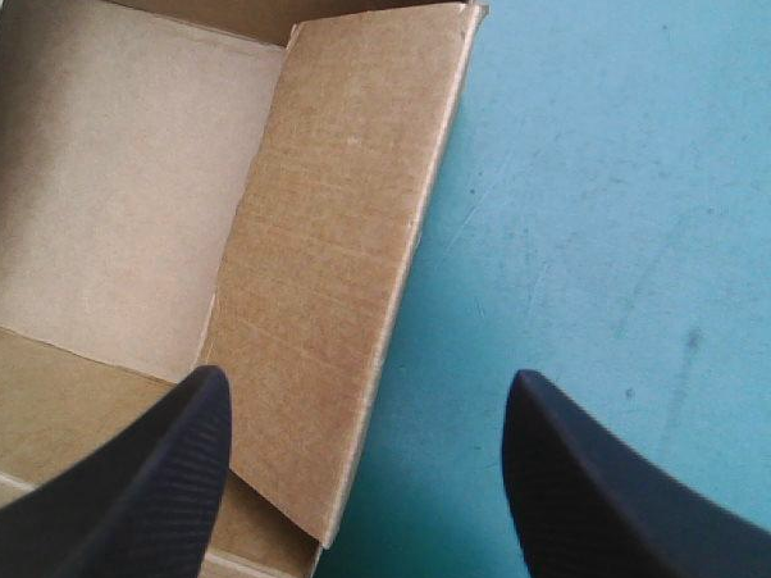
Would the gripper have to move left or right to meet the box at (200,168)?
left
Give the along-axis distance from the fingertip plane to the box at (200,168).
21.2 centimetres
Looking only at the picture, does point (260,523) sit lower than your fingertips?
yes
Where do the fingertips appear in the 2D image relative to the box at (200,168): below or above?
below
